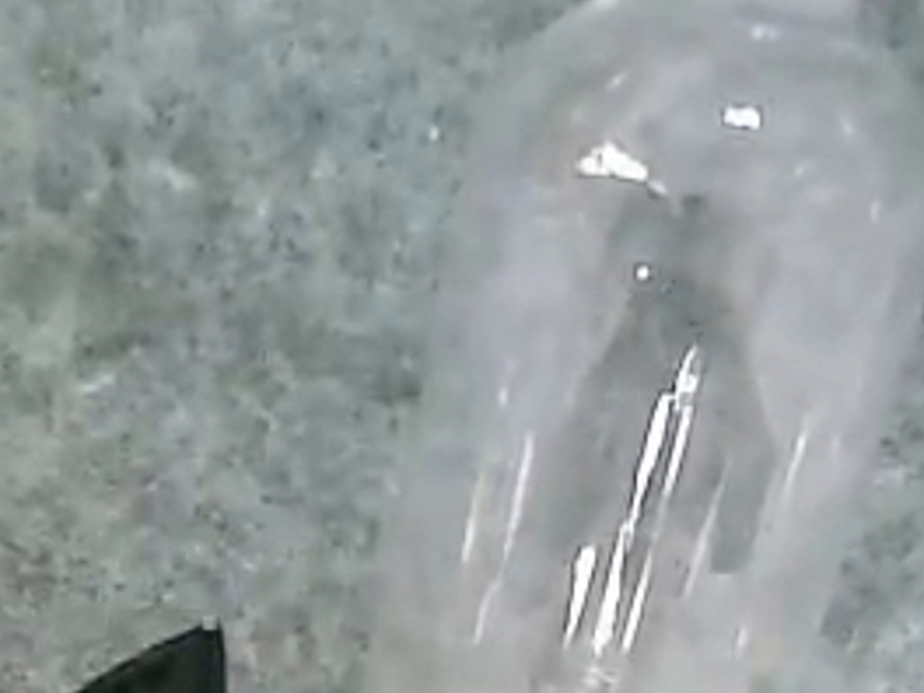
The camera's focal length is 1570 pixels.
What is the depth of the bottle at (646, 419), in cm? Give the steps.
Physical span ~ 5.0 cm
Endpoints: (430, 371), (864, 468)
Span in pixels = sqrt((864 - 430)**2 + (468 - 371)**2) = 445 px
Distance = focal length * physical span / span in pixels = 1570 * 5.0 / 445 = 17.6 cm
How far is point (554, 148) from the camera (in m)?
0.16
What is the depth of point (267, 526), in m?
0.18
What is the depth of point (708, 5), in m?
0.16
